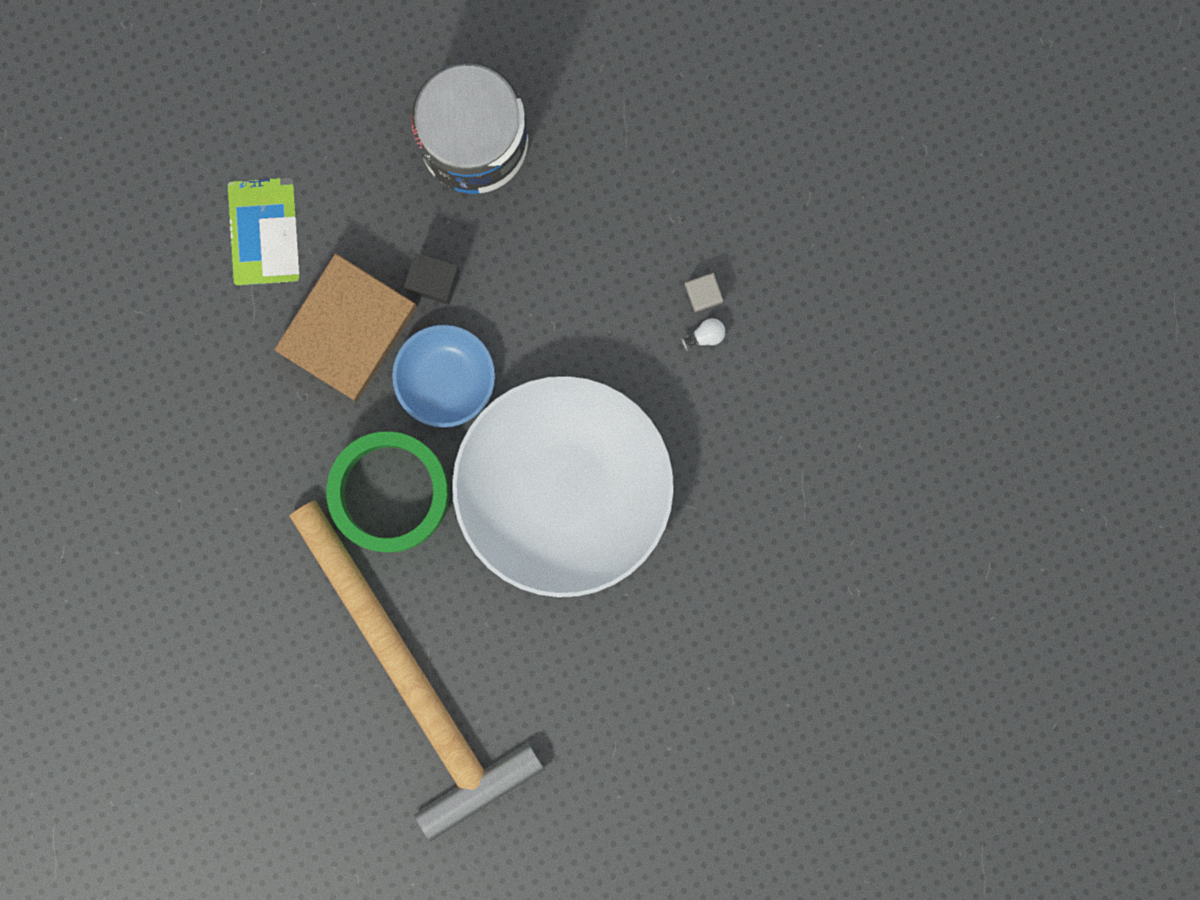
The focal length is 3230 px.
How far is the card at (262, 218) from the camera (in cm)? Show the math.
Physical span: about 8.5 cm
Edges: (260, 180), (266, 282)
Span in the image = sqrt((266 - 260)^2 + (282 - 180)^2) = 102 px
Distance from the camera = focal length * physical span / span in the image = 3230 * 8.5 / 102 = 269.2 cm
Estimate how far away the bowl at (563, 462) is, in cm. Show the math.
Physical span: about 17.8 cm
Edges: (563, 377), (563, 596)
Span in the image = 596 - 377 = 219 px
Distance from the camera = focal length * physical span / span in the image = 3230 * 17.8 / 219 = 262.5 cm
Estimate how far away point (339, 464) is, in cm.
262.6
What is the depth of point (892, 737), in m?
2.665
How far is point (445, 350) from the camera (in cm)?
267.3
